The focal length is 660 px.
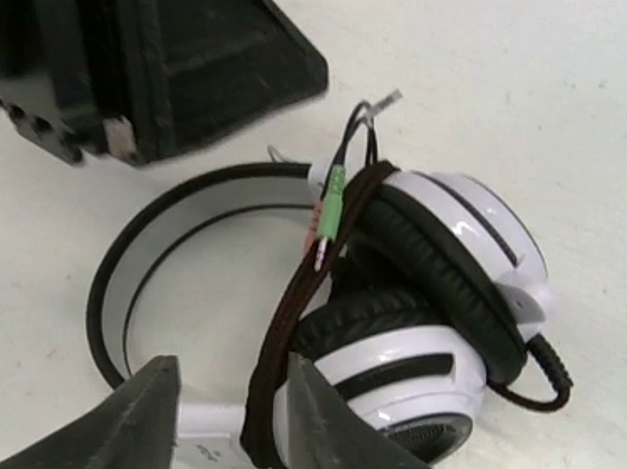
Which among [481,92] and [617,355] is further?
[481,92]

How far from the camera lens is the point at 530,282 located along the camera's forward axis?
0.253m

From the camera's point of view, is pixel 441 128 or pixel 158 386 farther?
pixel 441 128

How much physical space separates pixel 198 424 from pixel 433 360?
105 mm

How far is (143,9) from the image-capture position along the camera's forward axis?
160 millimetres

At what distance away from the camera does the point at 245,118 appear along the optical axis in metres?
0.206

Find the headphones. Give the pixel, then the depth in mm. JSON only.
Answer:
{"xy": [426, 275], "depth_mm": 256}

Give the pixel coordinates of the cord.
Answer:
[284, 342]

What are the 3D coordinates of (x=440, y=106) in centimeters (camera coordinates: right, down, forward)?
(7.3, -7.4, 39.9)

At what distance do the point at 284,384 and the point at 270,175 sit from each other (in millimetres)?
125

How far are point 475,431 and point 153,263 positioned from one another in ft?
0.624

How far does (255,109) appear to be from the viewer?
0.209 metres

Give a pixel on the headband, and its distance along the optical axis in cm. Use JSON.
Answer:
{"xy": [124, 250], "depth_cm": 33.2}

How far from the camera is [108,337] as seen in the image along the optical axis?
0.316 metres

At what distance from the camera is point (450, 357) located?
0.249 metres

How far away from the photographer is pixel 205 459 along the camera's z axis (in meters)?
0.314

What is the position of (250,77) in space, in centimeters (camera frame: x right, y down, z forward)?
(-2.0, -4.7, 20.5)

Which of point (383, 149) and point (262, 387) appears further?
point (383, 149)

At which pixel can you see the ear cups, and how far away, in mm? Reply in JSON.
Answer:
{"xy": [460, 342], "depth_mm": 254}

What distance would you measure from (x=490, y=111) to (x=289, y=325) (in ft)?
0.678

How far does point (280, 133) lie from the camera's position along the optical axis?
1.300 ft
